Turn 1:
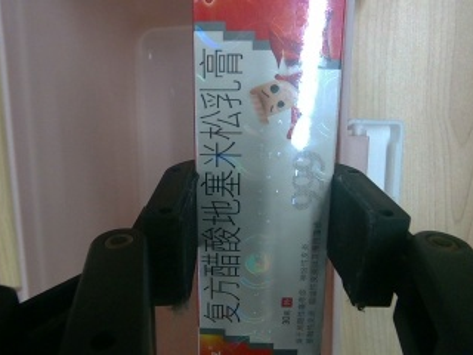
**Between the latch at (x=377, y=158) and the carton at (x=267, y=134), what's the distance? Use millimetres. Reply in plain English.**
The direct distance between the latch at (x=377, y=158) and the carton at (x=267, y=134) works out to 82mm.

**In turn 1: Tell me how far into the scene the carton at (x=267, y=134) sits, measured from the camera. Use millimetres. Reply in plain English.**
Judging by eye, the carton at (x=267, y=134) is 89mm from the camera.

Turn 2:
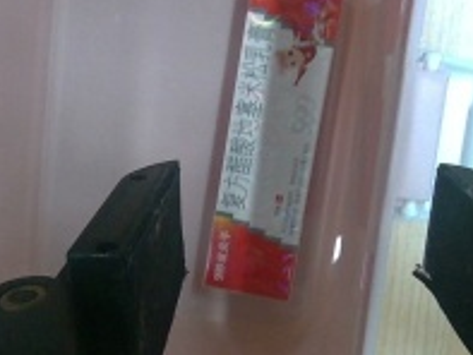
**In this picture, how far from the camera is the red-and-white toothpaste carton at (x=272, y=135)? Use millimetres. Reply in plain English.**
Seen from the camera, the red-and-white toothpaste carton at (x=272, y=135) lies at a depth of 228mm.

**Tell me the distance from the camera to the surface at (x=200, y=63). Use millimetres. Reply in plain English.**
In this image, the depth of the surface at (x=200, y=63) is roughly 252mm.

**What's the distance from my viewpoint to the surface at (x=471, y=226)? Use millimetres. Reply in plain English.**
From the lens, the surface at (x=471, y=226) is about 86mm away.

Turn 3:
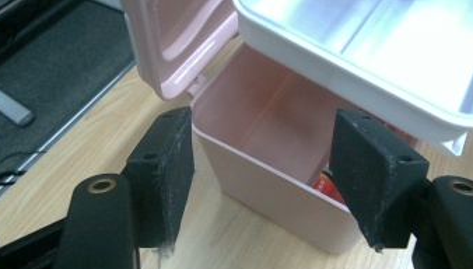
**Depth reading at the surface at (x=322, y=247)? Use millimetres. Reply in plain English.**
In camera coordinates, the surface at (x=322, y=247) has a depth of 278mm.

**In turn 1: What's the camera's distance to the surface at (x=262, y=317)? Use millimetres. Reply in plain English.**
From where the picture was taken, the surface at (x=262, y=317) is about 98mm away.

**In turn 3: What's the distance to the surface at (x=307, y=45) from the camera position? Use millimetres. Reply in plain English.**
The estimated depth of the surface at (x=307, y=45) from the camera is 150mm.

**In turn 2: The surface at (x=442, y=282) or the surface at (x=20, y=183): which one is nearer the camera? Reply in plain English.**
Looking at the surface at (x=442, y=282) and the surface at (x=20, y=183), what sits nearer the lens is the surface at (x=442, y=282).

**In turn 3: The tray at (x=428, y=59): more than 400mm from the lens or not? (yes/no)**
No.

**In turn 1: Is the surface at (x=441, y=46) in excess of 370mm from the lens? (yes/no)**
No.

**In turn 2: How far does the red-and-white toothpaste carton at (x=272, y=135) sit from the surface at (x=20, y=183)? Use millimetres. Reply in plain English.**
The vector from the surface at (x=20, y=183) to the red-and-white toothpaste carton at (x=272, y=135) has a length of 120mm.

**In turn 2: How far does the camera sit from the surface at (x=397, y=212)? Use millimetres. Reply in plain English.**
From where the picture was taken, the surface at (x=397, y=212) is about 129mm away.

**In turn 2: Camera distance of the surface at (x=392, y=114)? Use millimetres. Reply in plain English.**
The distance from the camera to the surface at (x=392, y=114) comes out to 127mm.

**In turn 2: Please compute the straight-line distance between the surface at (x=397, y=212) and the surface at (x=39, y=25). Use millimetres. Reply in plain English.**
In the real scene, the surface at (x=397, y=212) and the surface at (x=39, y=25) are separated by 195mm, point to point.

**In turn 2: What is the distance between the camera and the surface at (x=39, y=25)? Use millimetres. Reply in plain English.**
Seen from the camera, the surface at (x=39, y=25) lies at a depth of 248mm.

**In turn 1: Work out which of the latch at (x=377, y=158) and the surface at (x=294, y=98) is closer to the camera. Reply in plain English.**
Of the latch at (x=377, y=158) and the surface at (x=294, y=98), the one in front from the camera's view is the surface at (x=294, y=98).

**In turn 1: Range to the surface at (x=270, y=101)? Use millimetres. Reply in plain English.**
Looking through the camera, the surface at (x=270, y=101) is about 87mm away.

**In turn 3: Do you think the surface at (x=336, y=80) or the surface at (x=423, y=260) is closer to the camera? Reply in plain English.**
Of the two, the surface at (x=336, y=80) and the surface at (x=423, y=260), the one nearest the camera is the surface at (x=423, y=260).

